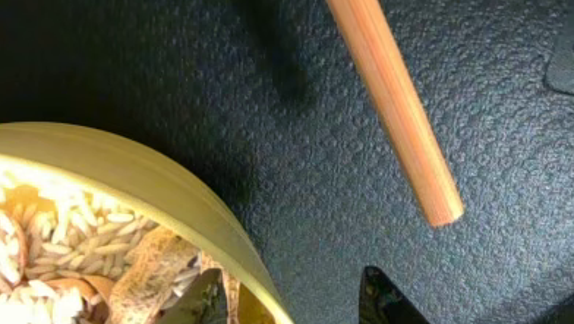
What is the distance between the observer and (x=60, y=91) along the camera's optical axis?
107 millimetres

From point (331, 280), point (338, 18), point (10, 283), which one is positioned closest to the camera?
point (338, 18)

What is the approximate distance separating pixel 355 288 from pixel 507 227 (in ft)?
0.146

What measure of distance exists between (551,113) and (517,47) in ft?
0.066

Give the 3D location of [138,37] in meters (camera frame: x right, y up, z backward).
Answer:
(-0.033, 0.027, -0.103)

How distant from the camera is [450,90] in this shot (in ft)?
0.371

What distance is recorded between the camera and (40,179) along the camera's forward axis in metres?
0.106

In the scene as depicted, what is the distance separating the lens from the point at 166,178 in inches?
3.70

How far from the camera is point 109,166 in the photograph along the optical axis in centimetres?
8.2

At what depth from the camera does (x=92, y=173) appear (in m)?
0.074

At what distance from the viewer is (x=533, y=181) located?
12.4 centimetres

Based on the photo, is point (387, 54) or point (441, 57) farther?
point (441, 57)

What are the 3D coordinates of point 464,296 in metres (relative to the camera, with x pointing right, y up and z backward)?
(0.051, -0.038, -0.137)

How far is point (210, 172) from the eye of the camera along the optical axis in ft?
0.384

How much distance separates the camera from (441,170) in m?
0.085

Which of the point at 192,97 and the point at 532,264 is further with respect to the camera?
the point at 532,264

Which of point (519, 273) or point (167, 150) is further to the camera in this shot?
point (519, 273)

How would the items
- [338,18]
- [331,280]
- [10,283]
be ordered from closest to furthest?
[338,18] → [10,283] → [331,280]

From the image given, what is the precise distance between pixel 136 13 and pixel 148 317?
0.065 m

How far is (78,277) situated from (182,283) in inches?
0.95

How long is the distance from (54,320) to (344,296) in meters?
0.072

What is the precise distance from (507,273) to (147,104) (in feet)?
0.352

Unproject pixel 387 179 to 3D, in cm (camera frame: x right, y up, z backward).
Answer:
(2.6, -0.4, -12.1)
